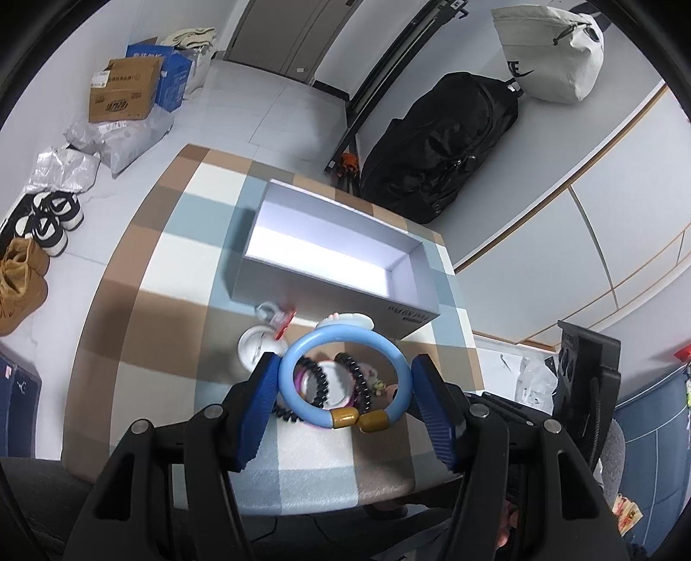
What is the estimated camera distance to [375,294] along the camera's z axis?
21.0 cm

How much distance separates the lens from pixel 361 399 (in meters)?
0.191

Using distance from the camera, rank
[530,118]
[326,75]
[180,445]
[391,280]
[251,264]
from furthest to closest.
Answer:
[326,75] → [530,118] → [391,280] → [251,264] → [180,445]

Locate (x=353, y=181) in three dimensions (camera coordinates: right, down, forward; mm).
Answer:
(42, -508, 1123)

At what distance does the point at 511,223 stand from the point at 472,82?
31.9 centimetres

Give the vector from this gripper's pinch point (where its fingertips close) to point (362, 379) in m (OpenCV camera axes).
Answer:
(0.014, 0.031, 0.067)

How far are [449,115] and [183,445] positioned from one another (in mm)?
602

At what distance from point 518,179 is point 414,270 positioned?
0.357 meters

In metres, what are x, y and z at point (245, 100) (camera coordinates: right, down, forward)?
(-0.597, -1.162, 1.202)

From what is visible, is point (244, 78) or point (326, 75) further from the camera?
point (326, 75)

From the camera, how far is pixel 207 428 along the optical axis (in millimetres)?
65

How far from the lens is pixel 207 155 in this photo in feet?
0.916

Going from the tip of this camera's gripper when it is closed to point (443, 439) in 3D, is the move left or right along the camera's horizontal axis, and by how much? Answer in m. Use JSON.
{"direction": "right", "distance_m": 0.032}

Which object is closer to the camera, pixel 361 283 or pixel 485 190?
pixel 361 283

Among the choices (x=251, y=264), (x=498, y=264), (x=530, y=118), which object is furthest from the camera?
(x=498, y=264)

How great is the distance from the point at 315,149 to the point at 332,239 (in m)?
1.190

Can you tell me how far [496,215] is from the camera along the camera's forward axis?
0.463 meters

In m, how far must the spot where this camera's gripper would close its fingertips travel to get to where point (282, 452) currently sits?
0.103

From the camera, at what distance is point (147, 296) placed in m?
0.172

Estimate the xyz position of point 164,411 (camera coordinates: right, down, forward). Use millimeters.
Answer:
(-126, 82, 142)

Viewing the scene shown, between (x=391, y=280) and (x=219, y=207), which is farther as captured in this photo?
(x=391, y=280)

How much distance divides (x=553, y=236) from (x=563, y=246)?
0.068 meters

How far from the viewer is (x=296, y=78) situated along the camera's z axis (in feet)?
5.790

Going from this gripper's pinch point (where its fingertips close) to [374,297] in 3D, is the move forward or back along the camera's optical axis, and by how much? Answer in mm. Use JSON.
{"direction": "forward", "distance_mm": 82}

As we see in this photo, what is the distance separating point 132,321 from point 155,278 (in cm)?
4.3

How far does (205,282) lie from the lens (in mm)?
207

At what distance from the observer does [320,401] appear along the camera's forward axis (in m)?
0.183
